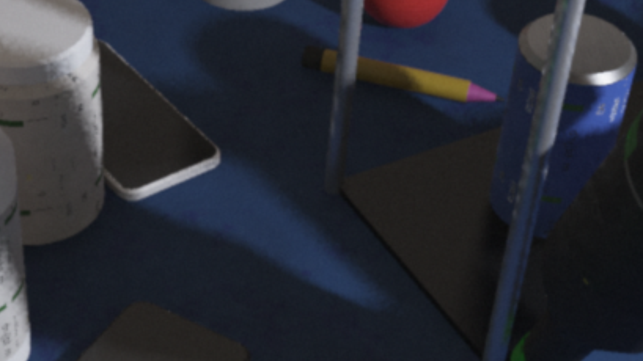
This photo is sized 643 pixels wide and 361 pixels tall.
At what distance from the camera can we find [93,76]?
2.637 feet

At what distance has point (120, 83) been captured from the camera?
0.96 m

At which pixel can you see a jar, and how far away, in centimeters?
(38,99), 78.0 centimeters

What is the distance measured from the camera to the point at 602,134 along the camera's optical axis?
0.83 metres

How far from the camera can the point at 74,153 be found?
817 millimetres

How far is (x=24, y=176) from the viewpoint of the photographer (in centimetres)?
81.2

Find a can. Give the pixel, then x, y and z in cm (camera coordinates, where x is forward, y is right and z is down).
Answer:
(579, 116), at (81.3, 14.1, -3.5)
